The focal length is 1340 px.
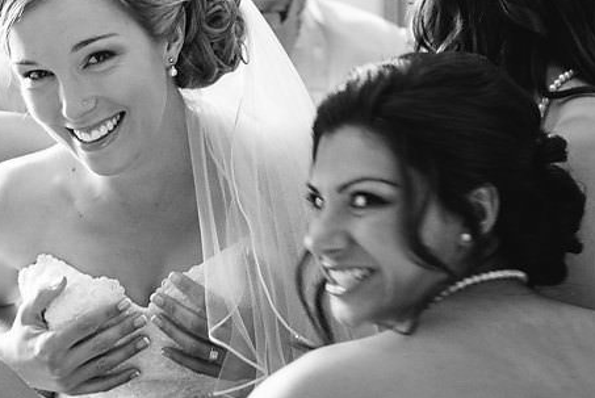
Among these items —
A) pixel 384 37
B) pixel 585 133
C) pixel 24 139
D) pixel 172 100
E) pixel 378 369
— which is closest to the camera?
pixel 378 369

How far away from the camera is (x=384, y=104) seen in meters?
1.65

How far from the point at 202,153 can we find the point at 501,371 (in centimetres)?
92

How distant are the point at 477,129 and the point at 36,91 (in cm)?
85

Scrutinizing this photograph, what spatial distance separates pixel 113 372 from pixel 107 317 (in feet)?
0.31

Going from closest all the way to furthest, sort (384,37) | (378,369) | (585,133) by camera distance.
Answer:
(378,369) → (585,133) → (384,37)

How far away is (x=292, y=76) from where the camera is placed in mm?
2481

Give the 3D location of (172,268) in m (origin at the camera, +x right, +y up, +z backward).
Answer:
(-0.22, -0.12, -2.37)

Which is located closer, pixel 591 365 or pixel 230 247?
pixel 591 365

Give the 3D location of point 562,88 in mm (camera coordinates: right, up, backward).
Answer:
(407, 170, -2084)

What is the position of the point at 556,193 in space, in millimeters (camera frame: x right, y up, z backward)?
(333, 7, -1750)

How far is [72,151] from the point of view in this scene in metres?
2.31

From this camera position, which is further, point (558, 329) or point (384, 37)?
point (384, 37)

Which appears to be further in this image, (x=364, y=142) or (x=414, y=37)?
(x=414, y=37)

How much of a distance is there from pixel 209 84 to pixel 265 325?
464mm

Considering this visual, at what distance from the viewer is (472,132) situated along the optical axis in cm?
165

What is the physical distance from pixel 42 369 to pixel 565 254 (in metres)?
0.90

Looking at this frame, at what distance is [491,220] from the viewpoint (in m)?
1.68

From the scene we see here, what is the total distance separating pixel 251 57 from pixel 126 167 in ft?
1.13

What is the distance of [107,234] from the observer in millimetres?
2406

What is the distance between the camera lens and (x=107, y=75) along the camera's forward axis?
85.6 inches

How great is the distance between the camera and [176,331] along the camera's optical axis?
223 cm

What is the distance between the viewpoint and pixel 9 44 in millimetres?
2188
